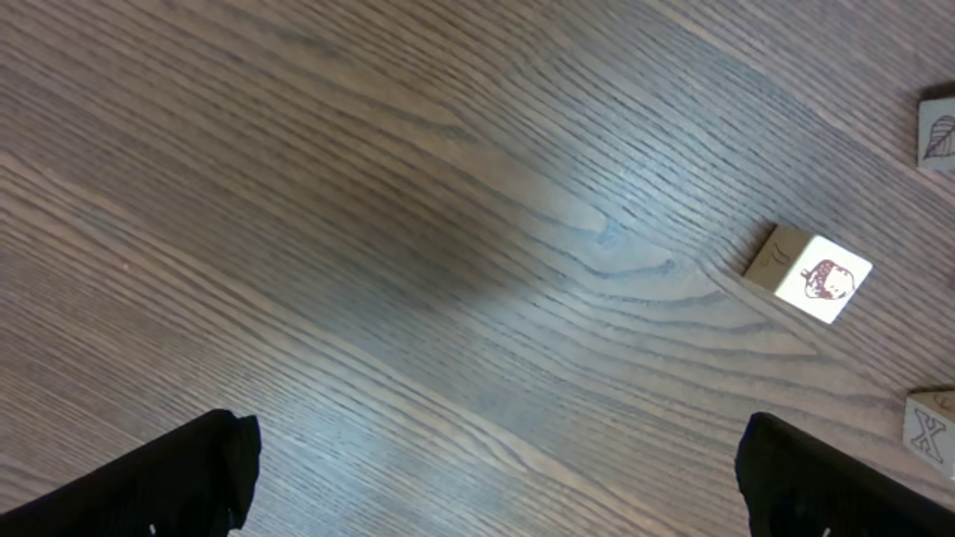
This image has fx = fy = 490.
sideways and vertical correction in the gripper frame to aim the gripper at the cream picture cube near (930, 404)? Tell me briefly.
You'd move 22.5 cm right and 9.4 cm down.
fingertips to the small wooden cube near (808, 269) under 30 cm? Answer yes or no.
Yes.
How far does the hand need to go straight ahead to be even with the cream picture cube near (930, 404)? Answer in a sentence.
The approach depth from the fingertips to the cream picture cube near (930, 404) is about 11.5 cm.
